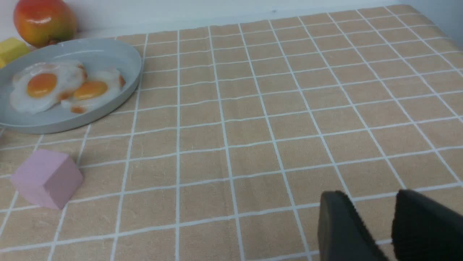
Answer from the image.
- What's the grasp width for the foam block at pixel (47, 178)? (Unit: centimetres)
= 4.8
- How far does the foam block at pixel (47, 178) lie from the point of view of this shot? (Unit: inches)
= 10.3
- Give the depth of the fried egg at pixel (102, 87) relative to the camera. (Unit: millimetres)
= 397
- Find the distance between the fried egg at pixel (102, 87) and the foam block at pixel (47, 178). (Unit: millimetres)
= 164
